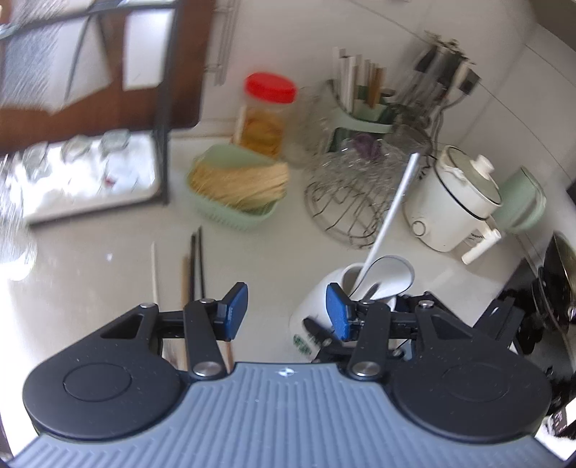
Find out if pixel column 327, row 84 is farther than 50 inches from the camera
nope
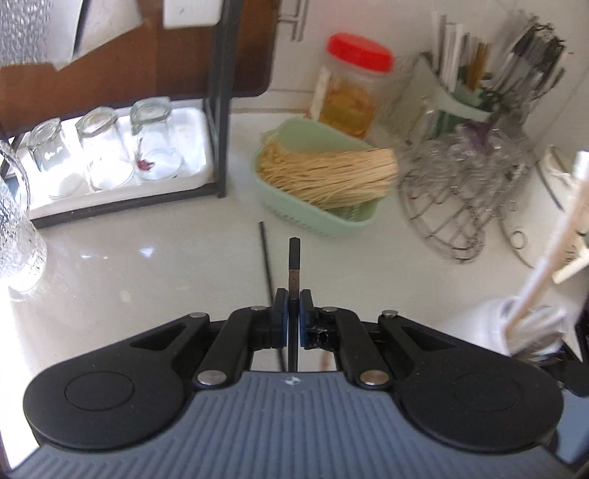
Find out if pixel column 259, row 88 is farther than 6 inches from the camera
yep
